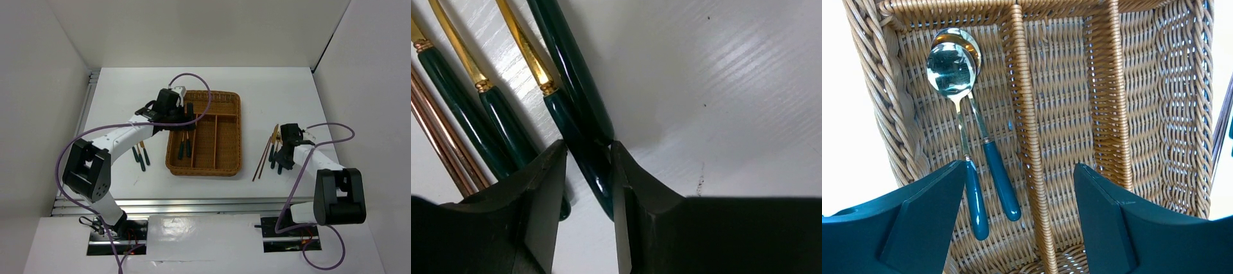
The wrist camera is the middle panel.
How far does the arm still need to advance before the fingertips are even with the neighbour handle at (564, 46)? ~17 mm
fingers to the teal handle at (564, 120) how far ~22 mm
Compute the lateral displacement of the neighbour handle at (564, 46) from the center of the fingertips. 9 mm left
